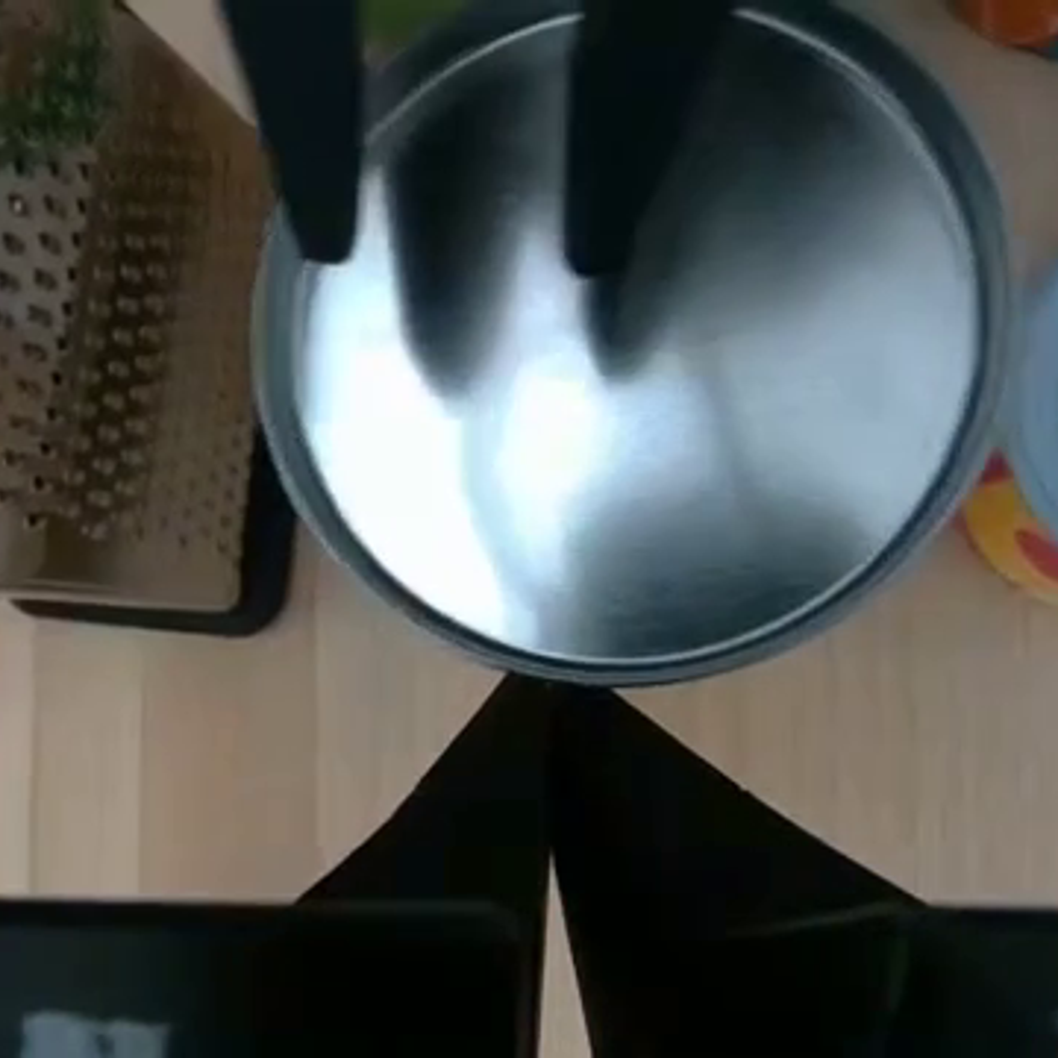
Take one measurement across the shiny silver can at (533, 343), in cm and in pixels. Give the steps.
Real size ≈ 7.2 cm
Endpoints: (257, 343), (1006, 343)
Apparent size = 1006 − 257 = 749 px
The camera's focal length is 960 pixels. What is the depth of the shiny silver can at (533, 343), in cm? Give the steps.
Depth = focal length × real size ÷ apparent size = 960 × 7.2 ÷ 749 = 9.2 cm
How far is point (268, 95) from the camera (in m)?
0.070
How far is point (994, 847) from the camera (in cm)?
16.0
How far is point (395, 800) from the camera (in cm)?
22.8
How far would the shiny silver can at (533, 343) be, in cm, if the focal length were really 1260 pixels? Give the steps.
Depth = focal length × real size ÷ apparent size = 1260 × 7.2 ÷ 749 = 12.1 cm
